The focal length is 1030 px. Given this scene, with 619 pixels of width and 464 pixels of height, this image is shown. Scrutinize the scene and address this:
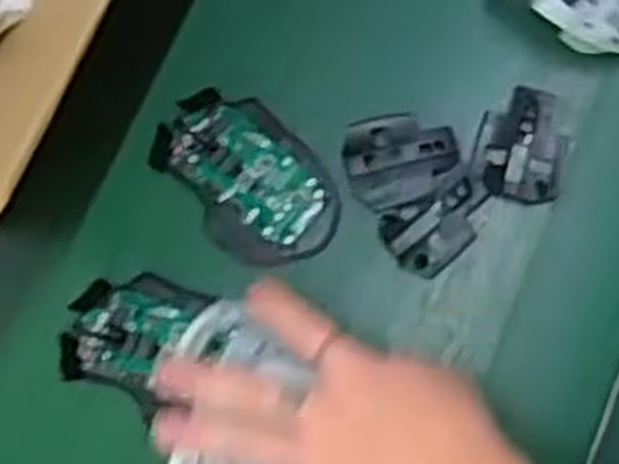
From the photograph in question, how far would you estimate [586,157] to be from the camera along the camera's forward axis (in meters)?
0.59

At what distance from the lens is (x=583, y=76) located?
605 millimetres

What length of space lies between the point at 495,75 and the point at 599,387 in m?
0.20

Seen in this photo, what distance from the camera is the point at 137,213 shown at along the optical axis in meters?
0.72

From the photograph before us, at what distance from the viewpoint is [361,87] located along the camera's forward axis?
26.54 inches

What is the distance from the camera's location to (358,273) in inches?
24.16

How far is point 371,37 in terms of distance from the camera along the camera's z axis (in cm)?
67.0

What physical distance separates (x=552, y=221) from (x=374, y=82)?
0.519ft

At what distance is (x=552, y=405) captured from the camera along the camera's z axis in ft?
1.89

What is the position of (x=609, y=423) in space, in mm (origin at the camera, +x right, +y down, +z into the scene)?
(168, 109, 571)

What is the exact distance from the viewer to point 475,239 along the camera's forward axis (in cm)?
59.8

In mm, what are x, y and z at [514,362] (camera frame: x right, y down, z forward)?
(117, 75, 585)

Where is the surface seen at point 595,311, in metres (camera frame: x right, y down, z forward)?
(0.165, 0.047, 0.585)

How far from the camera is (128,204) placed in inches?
28.39

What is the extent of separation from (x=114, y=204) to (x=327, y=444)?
285mm
